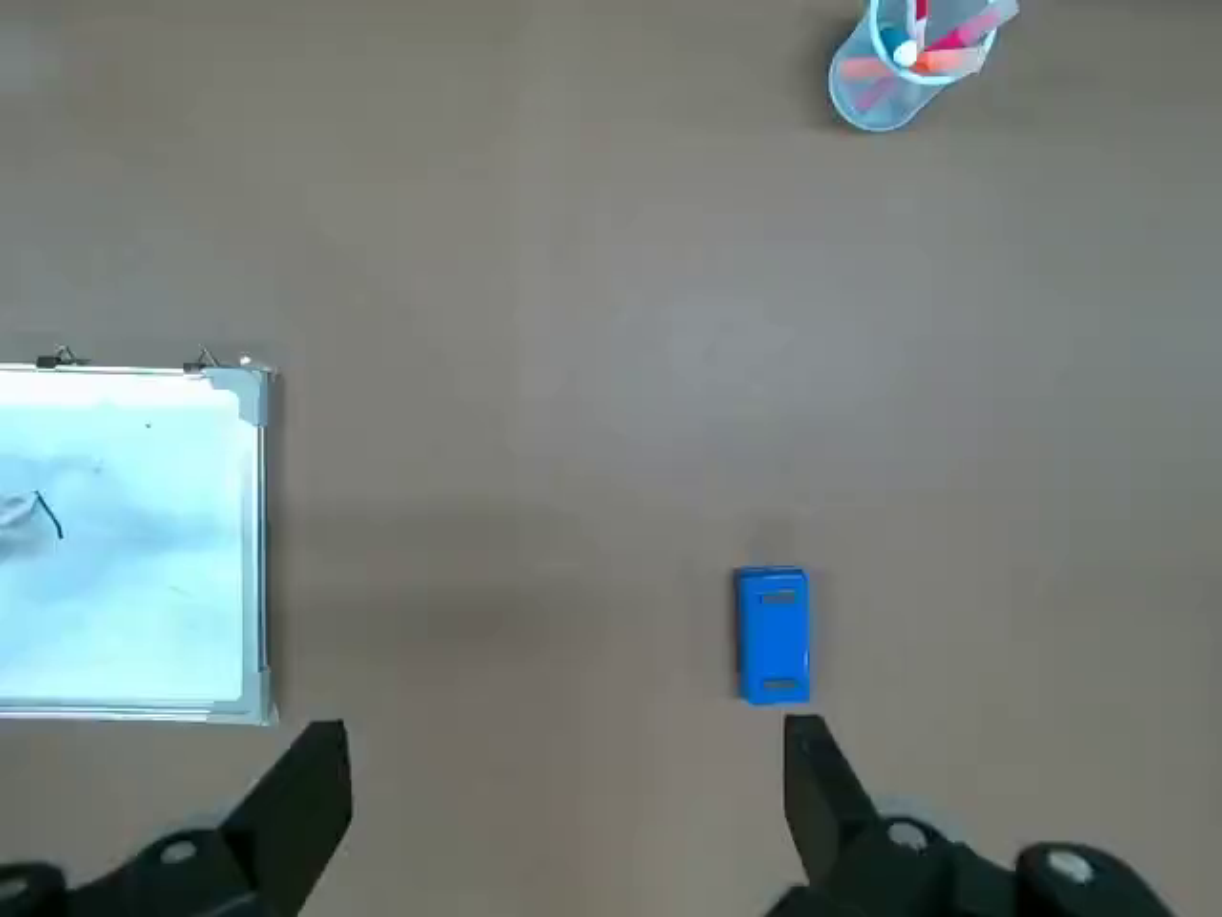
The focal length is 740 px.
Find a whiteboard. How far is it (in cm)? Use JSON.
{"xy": [134, 501], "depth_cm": 60.7}
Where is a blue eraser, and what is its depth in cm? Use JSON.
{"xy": [774, 593], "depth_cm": 59.5}
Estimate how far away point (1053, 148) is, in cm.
60.8
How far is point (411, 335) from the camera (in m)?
0.612
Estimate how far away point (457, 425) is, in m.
0.616
